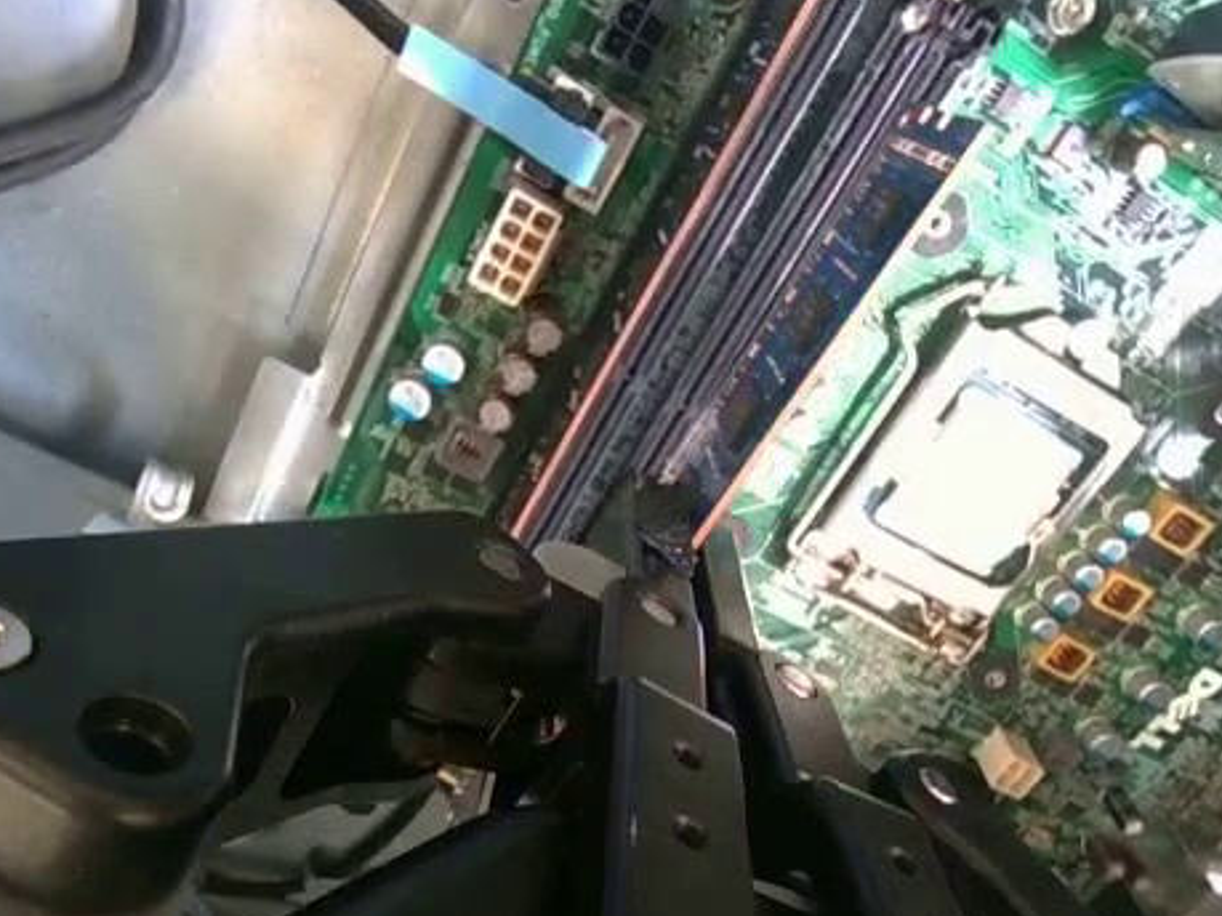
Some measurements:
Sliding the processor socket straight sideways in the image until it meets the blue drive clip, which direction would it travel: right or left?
left
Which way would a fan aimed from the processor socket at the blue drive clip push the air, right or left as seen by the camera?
left
